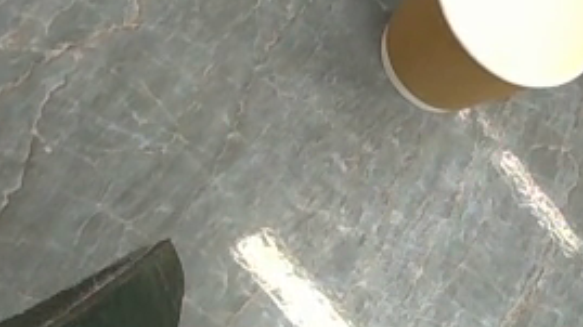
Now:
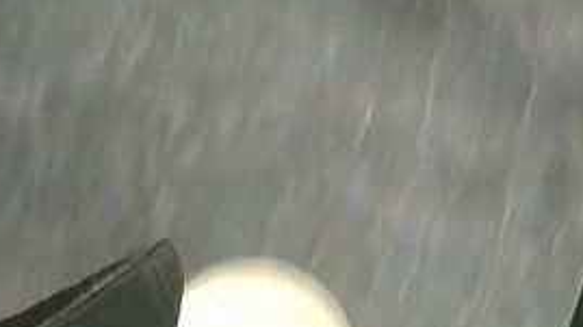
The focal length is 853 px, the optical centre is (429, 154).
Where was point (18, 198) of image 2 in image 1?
out of view
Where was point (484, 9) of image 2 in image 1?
out of view
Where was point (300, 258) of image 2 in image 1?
out of view
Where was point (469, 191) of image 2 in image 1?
out of view
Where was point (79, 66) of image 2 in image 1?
out of view
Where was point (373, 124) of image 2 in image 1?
out of view
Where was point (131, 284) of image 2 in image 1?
on the gripper
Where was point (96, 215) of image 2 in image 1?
out of view
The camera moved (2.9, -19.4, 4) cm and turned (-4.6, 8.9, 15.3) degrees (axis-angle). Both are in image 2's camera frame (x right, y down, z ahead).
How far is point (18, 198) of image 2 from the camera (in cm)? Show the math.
Match in image 1: out of view, so can't triangulate
Depth by eye ≈ 39.0 cm
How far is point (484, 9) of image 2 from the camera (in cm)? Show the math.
Match in image 1: out of view, so can't triangulate
Depth by eye ≈ 57.4 cm
